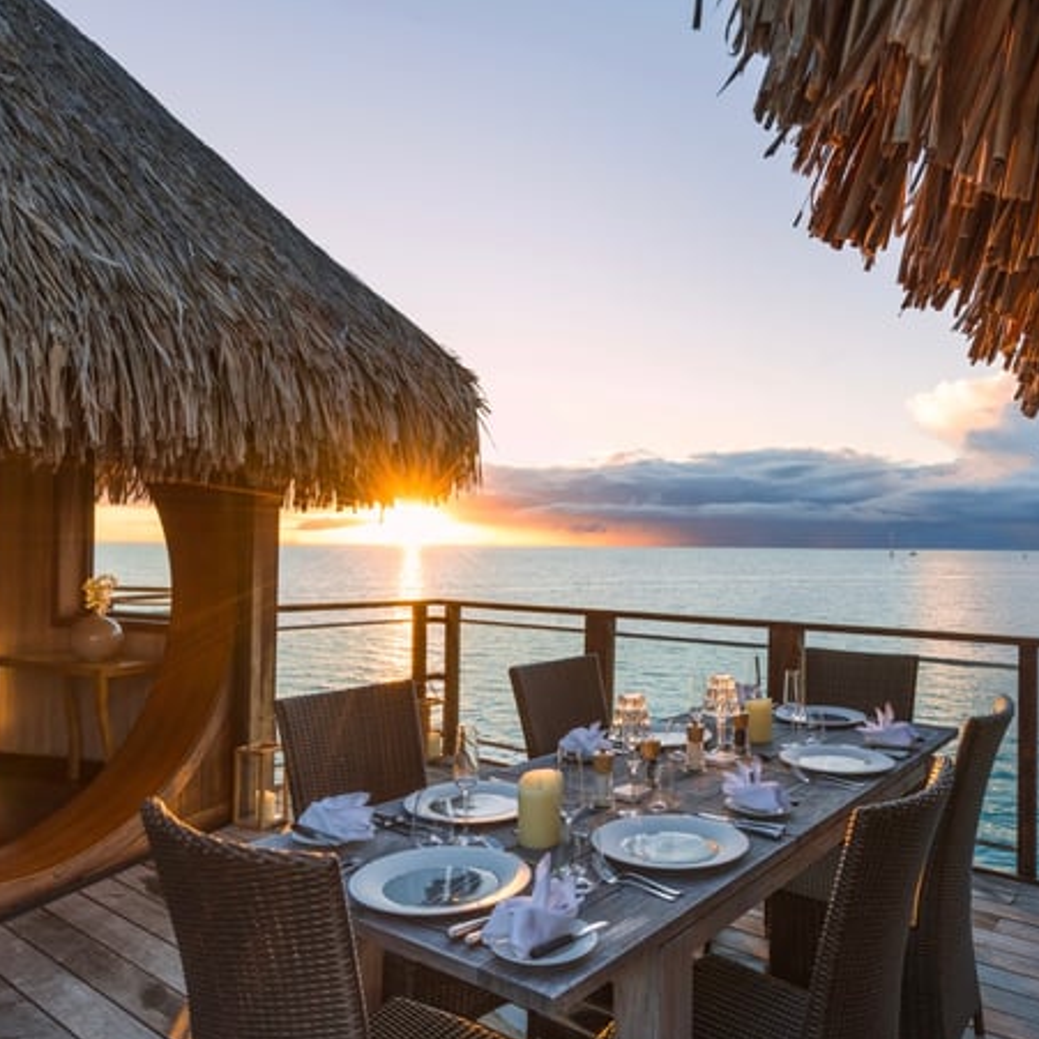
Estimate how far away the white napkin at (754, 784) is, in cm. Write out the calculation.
Edge pixels: (721, 790), (786, 790)
Real size ≈ 15.4 cm
Apparent size = 786 - 721 = 65 px
Focal length ≈ 890 px
Distance from the camera = focal length * real size / apparent size = 890 * 15.4 / 65 = 210.9 cm
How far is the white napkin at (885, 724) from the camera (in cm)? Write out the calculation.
Edge pixels: (860, 729), (914, 729)
Real size ≈ 16.6 cm
Apparent size = 914 - 860 = 54 px
Distance from the camera = focal length * real size / apparent size = 890 * 16.6 / 54 = 273.6 cm
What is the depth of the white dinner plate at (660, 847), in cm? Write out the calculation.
Edge pixels: (592, 843), (749, 843)
Real size ≈ 33.3 cm
Apparent size = 749 - 592 = 157 px
Distance from the camera = focal length * real size / apparent size = 890 * 33.3 / 157 = 188.8 cm
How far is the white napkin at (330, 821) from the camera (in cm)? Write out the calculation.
Edge pixels: (295, 823), (374, 814)
Real size ≈ 17.2 cm
Apparent size = sqrt((374 - 295)^2 + (823 - 814)^2) = 80 px
Distance from the camera = focal length * real size / apparent size = 890 * 17.2 / 80 = 191.3 cm
